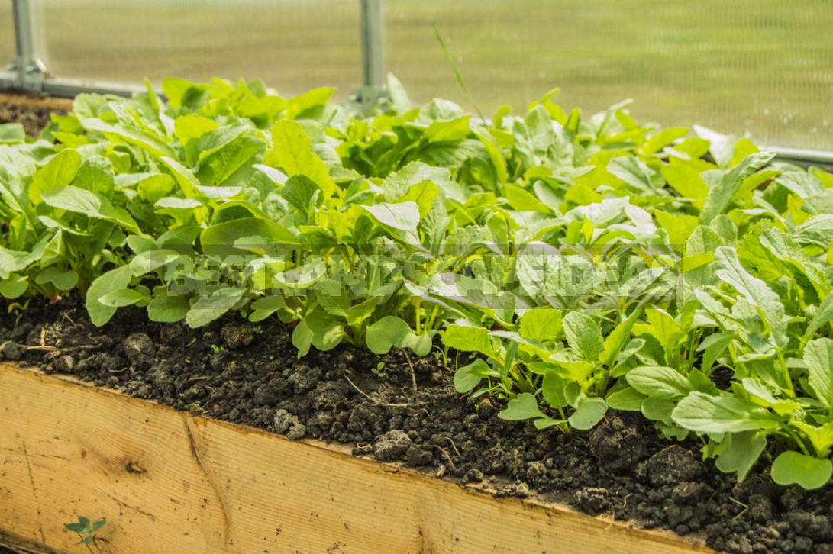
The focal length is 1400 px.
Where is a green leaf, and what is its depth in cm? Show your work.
Pixel: (721, 415)
Opposite edges: (674, 410), (777, 420)
Span in the image = √((777 - 674)² + (420 - 410)²) = 103 px
Real span ≈ 6.8 cm
Distance from the camera = focal length × real span / span in the image = 1400 × 6.8 / 103 = 92.4 cm
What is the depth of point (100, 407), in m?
1.18
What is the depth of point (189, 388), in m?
1.15
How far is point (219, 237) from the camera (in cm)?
116.0
